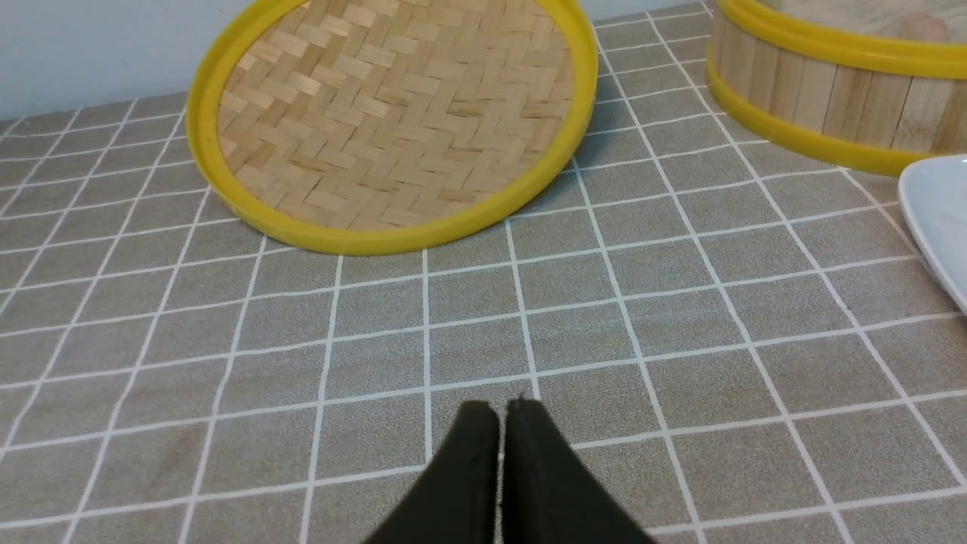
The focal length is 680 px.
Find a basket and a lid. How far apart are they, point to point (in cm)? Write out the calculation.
Basket: pixel (831, 91), depth ≈ 36.8 cm
Lid: pixel (393, 120), depth ≈ 45.1 cm
Offset across the image ≈ 24.7 cm
Depth offset = 45.1 - 36.8 = 8.3 cm
Straight-line distance = sqrt(offset across the image^2 + depth offset^2) = sqrt(24.7^2 + 8.3^2) = 26.1 cm
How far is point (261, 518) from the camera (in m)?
0.262
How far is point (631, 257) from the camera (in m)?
0.350
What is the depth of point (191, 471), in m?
0.283
